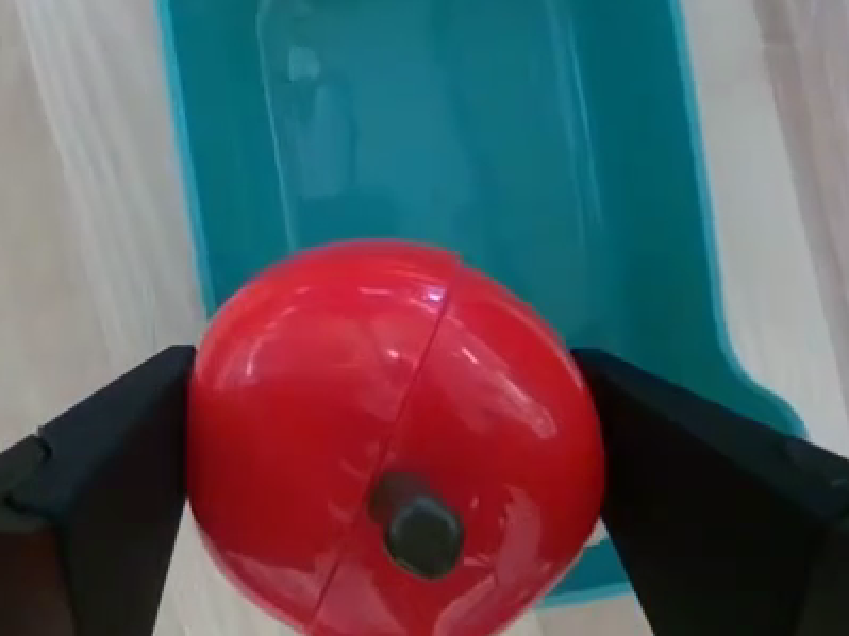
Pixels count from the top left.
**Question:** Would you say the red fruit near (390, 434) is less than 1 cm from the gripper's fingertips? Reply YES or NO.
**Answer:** NO.

